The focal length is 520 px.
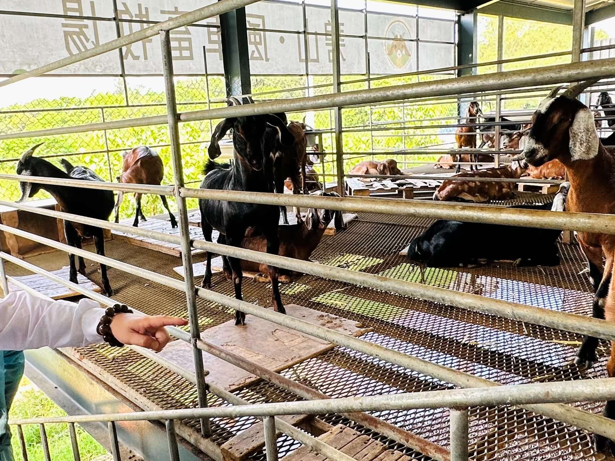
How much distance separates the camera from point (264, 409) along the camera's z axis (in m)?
1.38

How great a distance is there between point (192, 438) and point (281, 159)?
2124 mm

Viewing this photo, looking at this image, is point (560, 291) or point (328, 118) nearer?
point (560, 291)

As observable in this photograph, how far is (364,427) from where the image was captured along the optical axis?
234 cm

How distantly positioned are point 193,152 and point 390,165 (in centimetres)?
587

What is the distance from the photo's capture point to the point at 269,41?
1219cm

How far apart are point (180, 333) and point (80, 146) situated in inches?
570

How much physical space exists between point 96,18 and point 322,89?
5949mm

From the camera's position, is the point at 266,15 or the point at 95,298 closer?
the point at 95,298

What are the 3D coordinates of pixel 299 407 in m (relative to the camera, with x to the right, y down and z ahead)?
(-0.03, 0.45, 1.30)

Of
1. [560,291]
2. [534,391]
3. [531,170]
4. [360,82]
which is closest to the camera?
[534,391]

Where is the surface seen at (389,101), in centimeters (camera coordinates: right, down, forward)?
(20, -33, 143)

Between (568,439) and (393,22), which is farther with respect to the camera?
(393,22)

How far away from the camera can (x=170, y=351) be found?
10.8 ft

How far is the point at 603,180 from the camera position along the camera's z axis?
12.1 ft

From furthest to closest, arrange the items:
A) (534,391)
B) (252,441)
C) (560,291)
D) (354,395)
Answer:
(560,291)
(354,395)
(252,441)
(534,391)

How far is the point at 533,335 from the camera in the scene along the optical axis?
3.38m

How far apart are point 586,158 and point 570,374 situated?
1.43 meters

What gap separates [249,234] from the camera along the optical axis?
4165 mm

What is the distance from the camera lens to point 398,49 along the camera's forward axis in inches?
628

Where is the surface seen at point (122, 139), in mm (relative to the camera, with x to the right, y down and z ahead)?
(-5515, -2673, 15089)

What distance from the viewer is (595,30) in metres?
23.4

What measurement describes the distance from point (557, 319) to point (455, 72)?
1153cm
